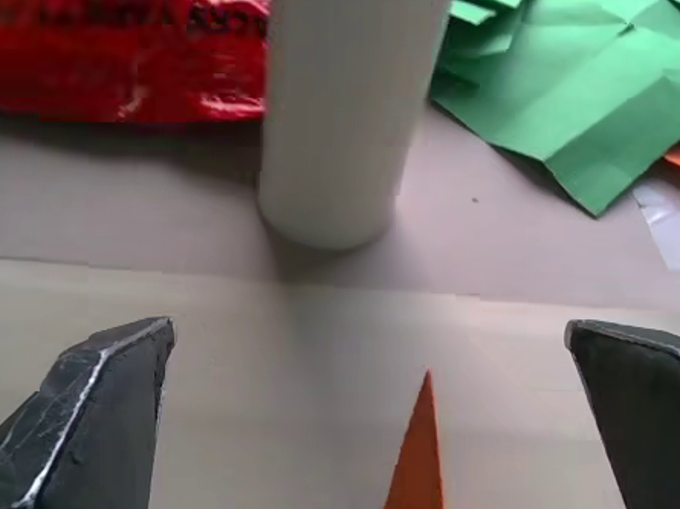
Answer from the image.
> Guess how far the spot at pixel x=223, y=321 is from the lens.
Somewhere near 21.4 centimeters.
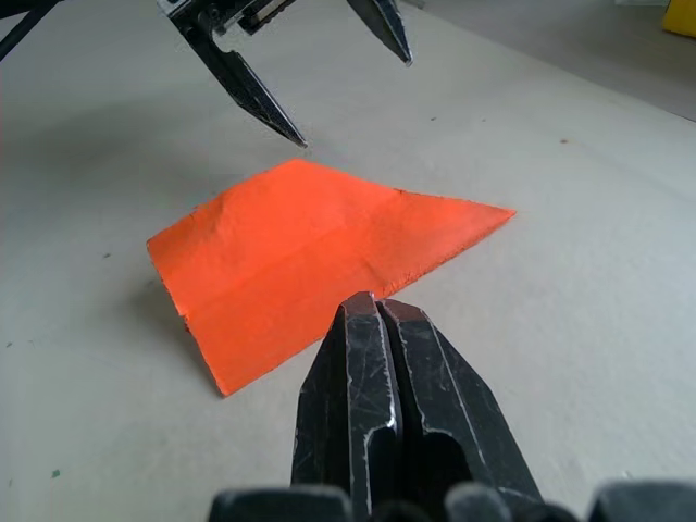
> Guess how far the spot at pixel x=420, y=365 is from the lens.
Somewhere near 6.8 centimeters.
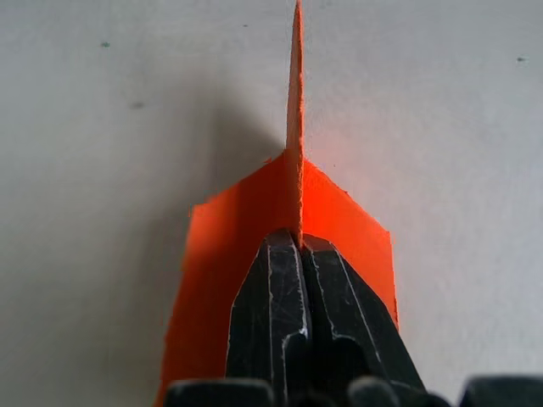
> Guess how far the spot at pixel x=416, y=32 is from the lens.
Somewhere near 16.7 centimeters.
